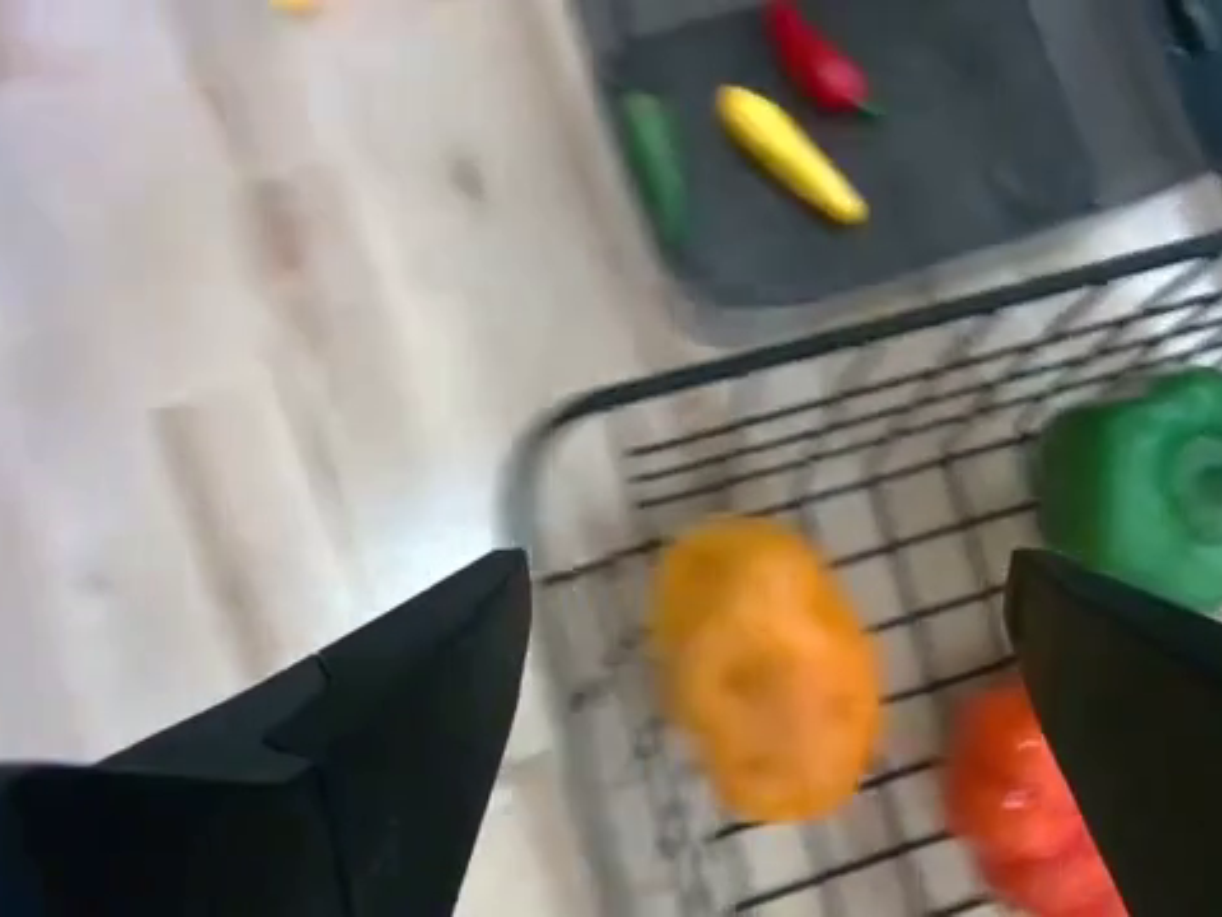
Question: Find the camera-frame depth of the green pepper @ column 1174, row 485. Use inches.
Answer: 9.1 inches

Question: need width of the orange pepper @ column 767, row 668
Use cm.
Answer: 6.0 centimeters

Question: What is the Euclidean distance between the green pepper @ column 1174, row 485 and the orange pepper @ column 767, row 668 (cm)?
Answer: 12.6 centimeters

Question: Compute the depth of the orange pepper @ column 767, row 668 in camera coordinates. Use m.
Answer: 0.228 meters

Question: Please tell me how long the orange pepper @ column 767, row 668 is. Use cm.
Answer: 9.0 centimeters

